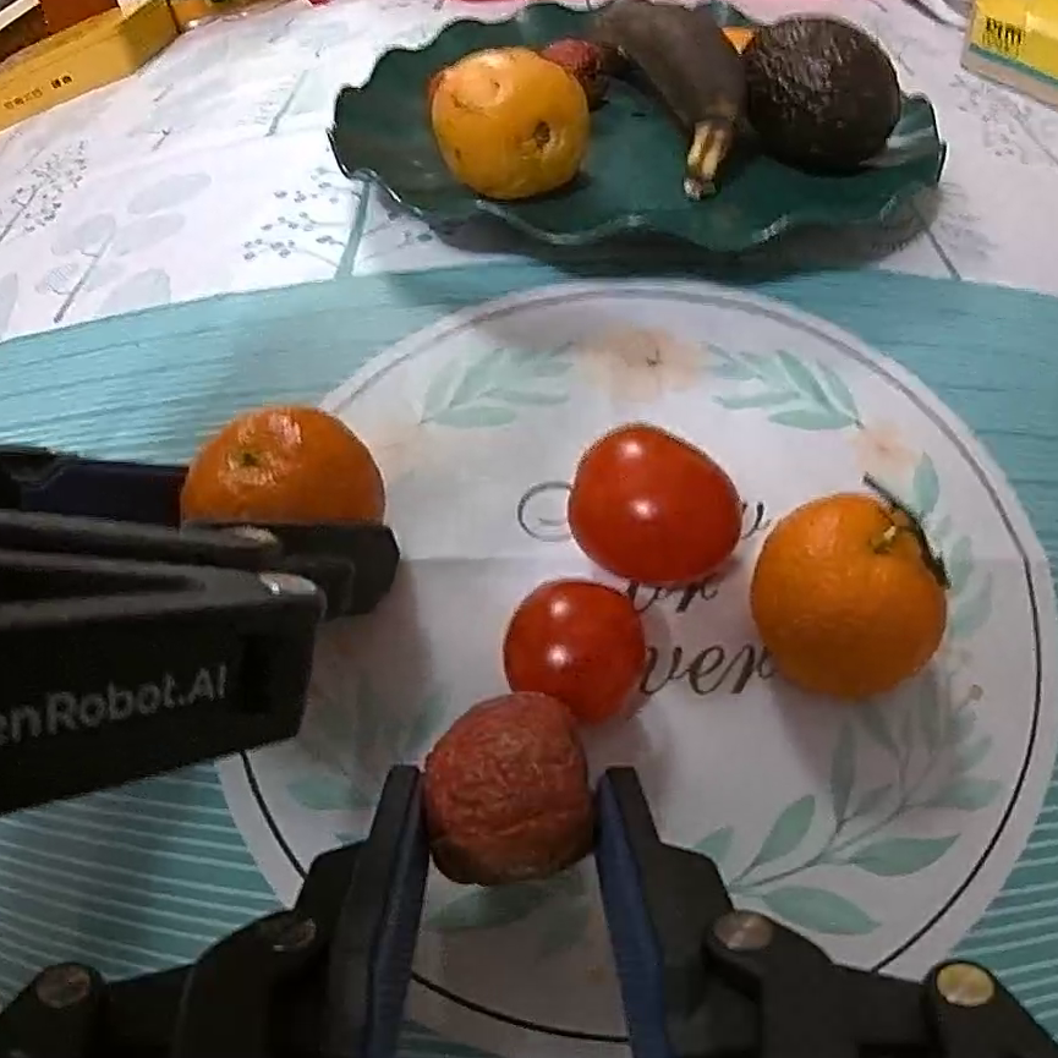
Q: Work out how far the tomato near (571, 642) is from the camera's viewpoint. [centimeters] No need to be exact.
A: Somewhere near 13 cm.
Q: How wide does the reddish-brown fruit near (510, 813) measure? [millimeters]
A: roughly 25 mm
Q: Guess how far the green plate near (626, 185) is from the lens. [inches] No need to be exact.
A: About 9 in from the camera.
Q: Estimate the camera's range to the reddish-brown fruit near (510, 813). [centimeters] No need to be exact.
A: 11 cm, roughly.
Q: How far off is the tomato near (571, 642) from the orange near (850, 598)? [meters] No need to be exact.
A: I get 0.05 m.
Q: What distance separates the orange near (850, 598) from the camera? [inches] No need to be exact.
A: Looks like 5 in.
